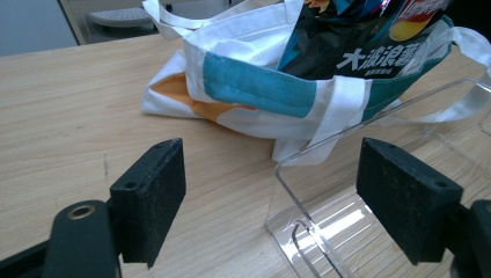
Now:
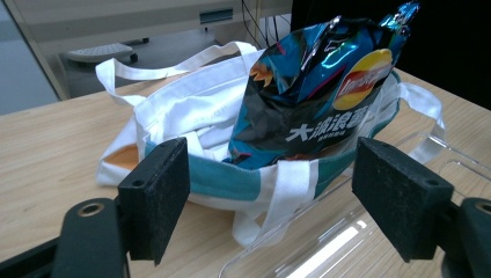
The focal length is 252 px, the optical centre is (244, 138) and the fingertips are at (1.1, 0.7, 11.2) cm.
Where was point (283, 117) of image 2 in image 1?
[339, 38]
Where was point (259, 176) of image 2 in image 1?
[316, 88]
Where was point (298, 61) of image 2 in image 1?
out of view
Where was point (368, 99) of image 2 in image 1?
[422, 34]
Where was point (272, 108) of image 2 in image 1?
[328, 30]
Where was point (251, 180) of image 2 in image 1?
[307, 91]
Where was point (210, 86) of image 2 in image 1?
[250, 31]
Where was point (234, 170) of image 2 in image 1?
[292, 80]
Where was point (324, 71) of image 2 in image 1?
out of view
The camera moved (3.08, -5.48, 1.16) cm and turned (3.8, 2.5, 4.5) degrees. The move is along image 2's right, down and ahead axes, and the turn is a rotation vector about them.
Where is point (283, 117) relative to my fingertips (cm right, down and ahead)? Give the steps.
In image 1: (339, 38)
Lens distortion: small
With the camera's turn undone = (339, 38) rotated by (-3.8, -2.5, -4.5) degrees = (317, 52)
Parallax in y = 52 − 117 = -65 px
Pixels from centre = 52 − 138 = -86 px
Depth = (focal length × move down − pixels from centre × move ahead) / parallax = (252 × (-5.48) − (-86) × 1.16) / (-65) = (-1380.96 − (-99.76)) / (-65) = -1281.2 / (-65) = 19.7 cm
Right of the camera = (x − centre x) × depth / focal length = (283 − 244) × 19.7 / 252 = 3.0 cm
Down from the camera = (y − centre y) × depth / focal length = (117 − 138) × 19.7 / 252 = -1.6 cm
Offset = (right, down, depth) − fingertips = (3.0, -1.6, 19.7) − (1.1, 0.7, 11.2) = (1.9, -2.3, 8.5) cm
Between the fingers? no
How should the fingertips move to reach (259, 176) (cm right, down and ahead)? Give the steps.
In image 1: (316, 88)
Lens distortion: small
With the camera's turn undone = (316, 88) rotated by (-3.8, -2.5, -4.5) degrees = (300, 101)
Parallax in y = 101 − 176 = -75 px
Pixels from centre = 101 − 138 = -37 px
Depth = (focal length × move down − pixels from centre × move ahead) / parallax = (252 × (-5.48) − (-37) × 1.16) / (-75) = (-1380.96 − (-42.92)) / (-75) = -1338.04 / (-75) = 17.8 cm
Right of the camera = (x − centre x) × depth / focal length = (259 − 244) × 17.8 / 252 = 1.1 cm
Down from the camera = (y − centre y) × depth / focal length = (176 − 138) × 17.8 / 252 = 2.7 cm
Offset = (right, down, depth) − fingertips = (1.1, 2.7, 17.8) − (1.1, 0.7, 11.2) = (0.0, 2.0, 6.6) cm
Between the fingers? no
